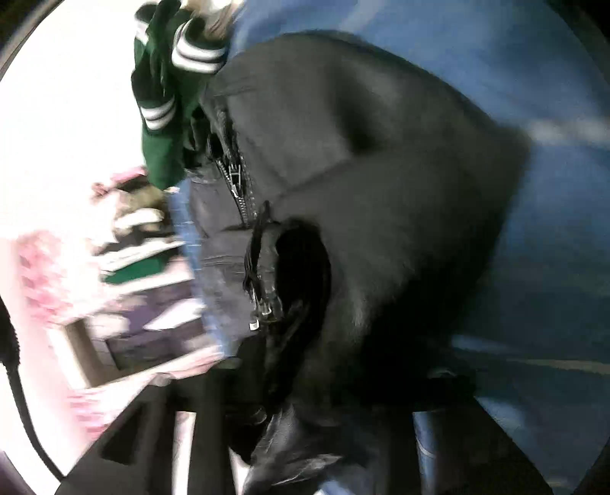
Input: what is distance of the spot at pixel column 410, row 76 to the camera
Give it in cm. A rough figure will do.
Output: ~6cm.
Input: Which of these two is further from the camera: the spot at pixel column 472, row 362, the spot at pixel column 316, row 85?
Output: The spot at pixel column 316, row 85.
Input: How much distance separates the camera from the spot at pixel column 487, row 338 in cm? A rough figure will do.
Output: ~7cm.
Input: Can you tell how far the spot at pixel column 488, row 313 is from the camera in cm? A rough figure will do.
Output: ~7cm.
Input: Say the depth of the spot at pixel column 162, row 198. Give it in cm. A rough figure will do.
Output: ~155cm.
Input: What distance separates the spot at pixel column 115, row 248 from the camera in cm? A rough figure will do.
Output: ~134cm.
